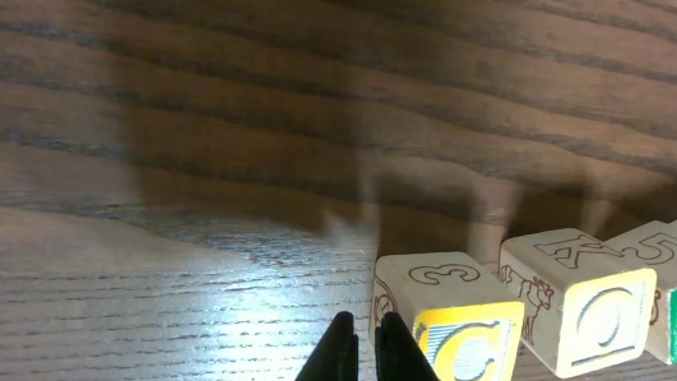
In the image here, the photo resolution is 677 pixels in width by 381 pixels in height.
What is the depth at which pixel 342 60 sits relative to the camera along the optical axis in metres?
0.10

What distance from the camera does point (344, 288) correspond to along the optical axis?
122mm

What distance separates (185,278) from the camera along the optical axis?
11.0 cm

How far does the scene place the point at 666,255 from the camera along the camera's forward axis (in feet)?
0.40

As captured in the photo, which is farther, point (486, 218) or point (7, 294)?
point (486, 218)

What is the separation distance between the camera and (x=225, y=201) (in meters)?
0.11

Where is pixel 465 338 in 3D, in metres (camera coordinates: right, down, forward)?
(0.031, 0.036, 0.098)

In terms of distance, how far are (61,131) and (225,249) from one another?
0.04m

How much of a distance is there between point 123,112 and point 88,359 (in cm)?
6.5

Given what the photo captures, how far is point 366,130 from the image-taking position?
0.11 m

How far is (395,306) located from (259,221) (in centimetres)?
4.2

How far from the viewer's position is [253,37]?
0.322ft

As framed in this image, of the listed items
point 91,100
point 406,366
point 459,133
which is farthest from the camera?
point 459,133

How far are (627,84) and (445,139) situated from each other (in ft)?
0.21

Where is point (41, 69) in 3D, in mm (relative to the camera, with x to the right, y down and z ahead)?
(-63, -26, 91)

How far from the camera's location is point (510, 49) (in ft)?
0.37

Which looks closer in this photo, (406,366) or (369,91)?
(406,366)

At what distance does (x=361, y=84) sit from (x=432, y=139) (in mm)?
26

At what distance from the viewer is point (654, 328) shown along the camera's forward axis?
0.387 ft

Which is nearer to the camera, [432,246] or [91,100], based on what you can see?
[91,100]

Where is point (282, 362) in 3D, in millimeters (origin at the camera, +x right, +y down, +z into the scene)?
(-16, 51, 124)

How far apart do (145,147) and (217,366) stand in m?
0.06

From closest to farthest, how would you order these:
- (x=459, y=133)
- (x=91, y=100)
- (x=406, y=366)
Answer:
(x=406, y=366)
(x=91, y=100)
(x=459, y=133)
